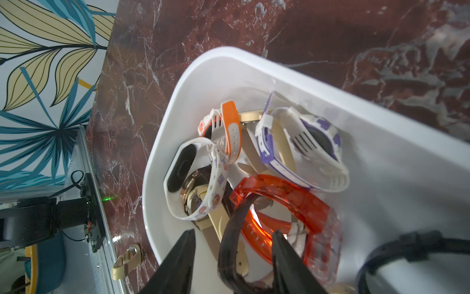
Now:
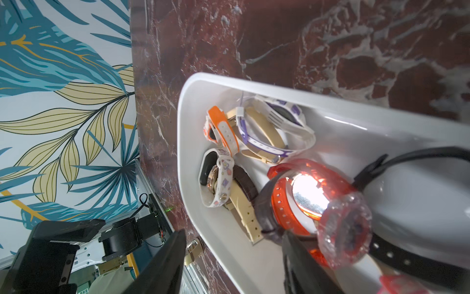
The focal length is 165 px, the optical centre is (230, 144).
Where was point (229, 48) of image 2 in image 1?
[256, 41]
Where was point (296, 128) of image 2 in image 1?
[327, 162]
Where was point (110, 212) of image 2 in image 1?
[20, 180]
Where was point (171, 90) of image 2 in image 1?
[160, 62]
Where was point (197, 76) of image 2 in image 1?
[227, 51]
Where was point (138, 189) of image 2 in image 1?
[72, 162]
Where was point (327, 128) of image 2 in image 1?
[359, 172]
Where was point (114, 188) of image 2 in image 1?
[38, 152]
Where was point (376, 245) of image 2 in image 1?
out of view
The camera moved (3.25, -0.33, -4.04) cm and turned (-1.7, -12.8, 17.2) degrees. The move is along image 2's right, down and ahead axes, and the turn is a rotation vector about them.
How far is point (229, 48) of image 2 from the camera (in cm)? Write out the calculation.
Same point in image 1: (256, 41)
Lens distortion: small, but non-square pixels can throw off triangulation
Depth by eye ≈ 19.8 cm
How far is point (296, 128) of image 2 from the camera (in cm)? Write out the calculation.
Same point in image 1: (327, 162)
Lens distortion: small
Without the rotation = (327, 162) rotated by (1.7, 12.8, -17.2) degrees = (385, 119)
Disparity in x = 385 − 296 = 89 px
Pixels from centre = 385 − 230 = 155 px
Depth = (focal length × move right − pixels from centre × move ahead) / disparity = (165 × 3.25 − 155 × (-4.04)) / 89 = (536.25 − (-626.2)) / 89 = 1162.45 / 89 = 13.1 cm
